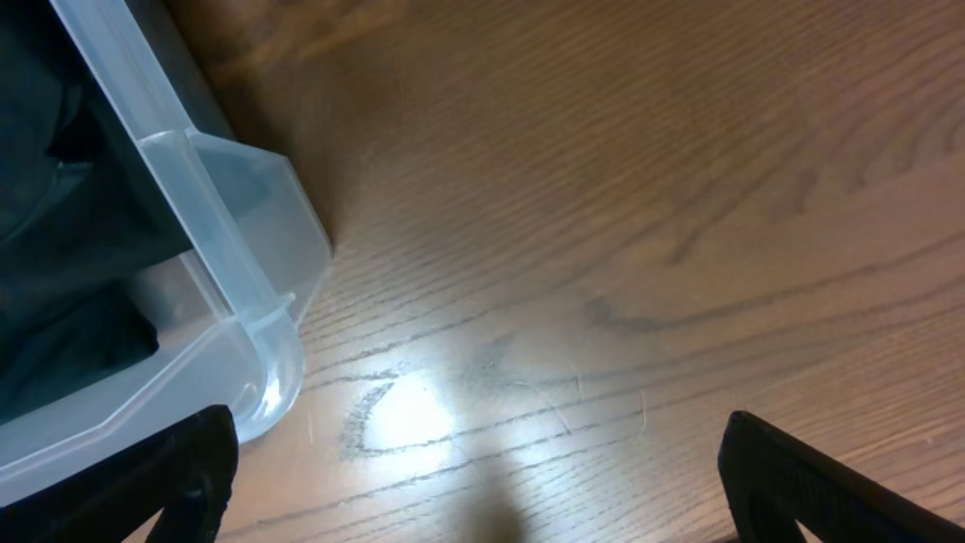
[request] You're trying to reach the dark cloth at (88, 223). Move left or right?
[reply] Left, that's it.
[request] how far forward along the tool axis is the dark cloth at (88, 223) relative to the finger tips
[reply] Roughly 0.113 m ahead of the tips.
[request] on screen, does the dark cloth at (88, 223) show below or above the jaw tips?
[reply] The dark cloth at (88, 223) appears above the jaw tips in the camera image.
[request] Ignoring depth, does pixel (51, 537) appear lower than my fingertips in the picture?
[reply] Yes.
